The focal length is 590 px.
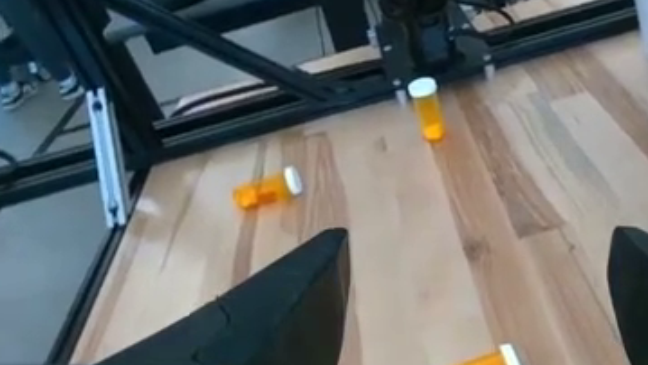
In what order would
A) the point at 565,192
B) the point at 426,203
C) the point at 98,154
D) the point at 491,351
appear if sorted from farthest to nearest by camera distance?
the point at 98,154 → the point at 426,203 → the point at 565,192 → the point at 491,351

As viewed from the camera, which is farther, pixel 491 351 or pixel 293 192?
pixel 293 192

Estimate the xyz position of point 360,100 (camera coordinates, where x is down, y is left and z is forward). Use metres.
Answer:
(-0.098, -0.045, 0.697)

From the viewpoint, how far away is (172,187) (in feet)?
2.27

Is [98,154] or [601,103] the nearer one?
[601,103]

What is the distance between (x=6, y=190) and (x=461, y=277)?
1.922 feet

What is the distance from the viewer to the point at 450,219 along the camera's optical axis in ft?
1.61

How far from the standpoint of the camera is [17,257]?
2.228 ft

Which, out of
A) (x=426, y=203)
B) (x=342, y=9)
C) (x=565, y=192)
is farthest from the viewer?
(x=342, y=9)

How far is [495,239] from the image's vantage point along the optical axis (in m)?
0.45

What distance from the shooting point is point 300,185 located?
0.60 meters

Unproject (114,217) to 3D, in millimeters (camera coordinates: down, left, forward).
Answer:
(36, 213, 659)

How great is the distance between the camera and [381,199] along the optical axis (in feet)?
1.79

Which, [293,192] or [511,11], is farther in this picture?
[511,11]

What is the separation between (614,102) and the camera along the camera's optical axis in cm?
54.5

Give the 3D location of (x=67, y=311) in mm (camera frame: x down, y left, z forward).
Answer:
(113, 221, 568)

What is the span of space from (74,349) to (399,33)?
0.51m

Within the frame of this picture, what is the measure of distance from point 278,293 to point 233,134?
0.66 meters

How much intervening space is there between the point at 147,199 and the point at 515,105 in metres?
0.41

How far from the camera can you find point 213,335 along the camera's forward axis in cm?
6.9

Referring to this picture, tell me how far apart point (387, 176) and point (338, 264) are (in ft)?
1.58

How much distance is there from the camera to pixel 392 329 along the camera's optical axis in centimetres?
42.0

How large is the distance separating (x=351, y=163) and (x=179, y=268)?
0.19 m
